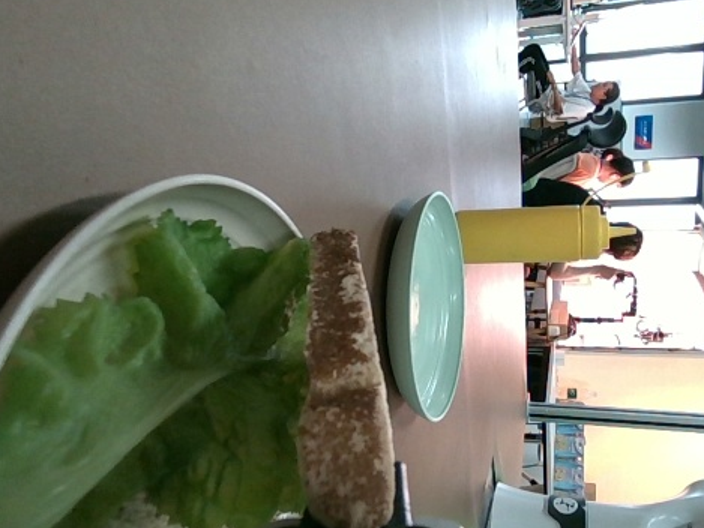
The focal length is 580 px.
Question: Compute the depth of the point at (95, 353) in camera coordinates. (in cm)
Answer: 15.4 centimeters.

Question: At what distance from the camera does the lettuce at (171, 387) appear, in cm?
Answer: 17.0 centimeters.

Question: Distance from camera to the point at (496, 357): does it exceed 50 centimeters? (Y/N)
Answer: Y.

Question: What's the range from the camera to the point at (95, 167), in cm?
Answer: 19.5 centimeters.

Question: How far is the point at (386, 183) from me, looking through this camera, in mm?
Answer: 468 millimeters.

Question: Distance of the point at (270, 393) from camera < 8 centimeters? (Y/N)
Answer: N.

